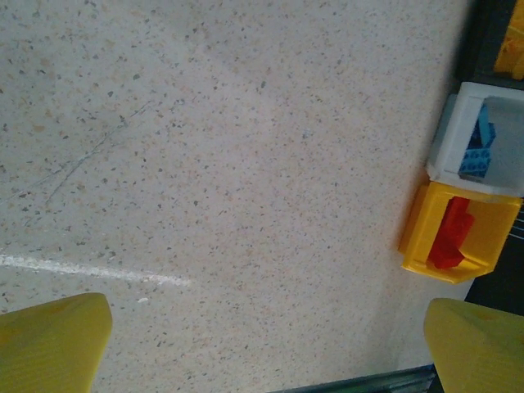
- What's the approach distance from the fingertips to the translucent white bin seen at (446,139)?
- Approx. 30.6 centimeters.
- Give me the depth of the bright yellow bin seen at (417,233).
- Its depth is about 40.5 centimeters.
- Looking at the image, how far left or right of the fingertips is the bright yellow bin seen at (417,233)?
- Looks like 19.3 centimeters right.
- How far must I translate sideways so my jaws align with the translucent white bin seen at (446,139)?
- Maybe 21.5 centimeters right.
